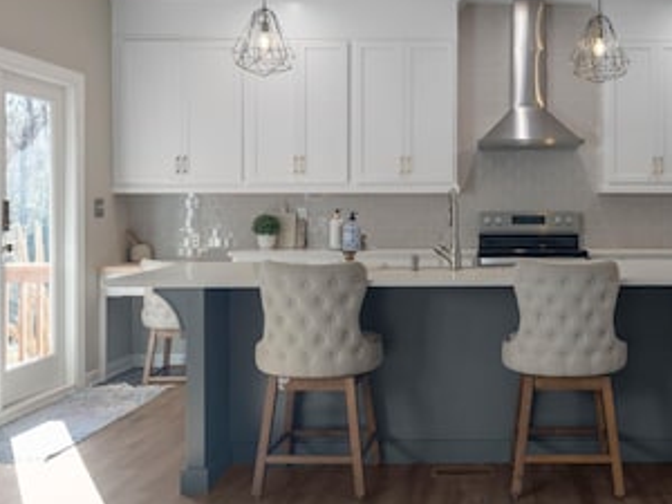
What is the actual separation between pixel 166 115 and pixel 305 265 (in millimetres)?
3064

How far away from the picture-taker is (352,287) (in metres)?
3.42

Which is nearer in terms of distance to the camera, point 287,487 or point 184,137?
point 287,487

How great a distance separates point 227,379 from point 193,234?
262 centimetres

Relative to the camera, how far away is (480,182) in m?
6.14

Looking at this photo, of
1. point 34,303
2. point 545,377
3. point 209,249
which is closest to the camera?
point 545,377

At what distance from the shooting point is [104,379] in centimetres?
607

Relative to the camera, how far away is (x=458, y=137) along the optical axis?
5.87 meters

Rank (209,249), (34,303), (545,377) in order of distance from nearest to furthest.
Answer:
(545,377) < (34,303) < (209,249)

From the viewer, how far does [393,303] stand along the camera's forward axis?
3848 mm

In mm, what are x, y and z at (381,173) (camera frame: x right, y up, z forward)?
(332, 555, 5922)

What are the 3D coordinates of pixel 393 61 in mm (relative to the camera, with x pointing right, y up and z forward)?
(406, 1342, 5858)

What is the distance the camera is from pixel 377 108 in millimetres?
5897

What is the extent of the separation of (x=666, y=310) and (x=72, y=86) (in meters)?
3.95

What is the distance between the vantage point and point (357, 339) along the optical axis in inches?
136

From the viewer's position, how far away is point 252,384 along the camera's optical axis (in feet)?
13.2

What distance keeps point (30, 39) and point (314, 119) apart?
1.82 m

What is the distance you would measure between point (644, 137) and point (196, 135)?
10.4 feet

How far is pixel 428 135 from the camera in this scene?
5.86m

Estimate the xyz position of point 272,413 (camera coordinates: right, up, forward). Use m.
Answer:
(-0.25, -0.66, 3.60)

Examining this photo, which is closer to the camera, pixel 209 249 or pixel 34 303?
pixel 34 303

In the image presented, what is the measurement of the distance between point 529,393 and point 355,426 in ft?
2.38

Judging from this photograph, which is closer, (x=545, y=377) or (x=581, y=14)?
(x=545, y=377)
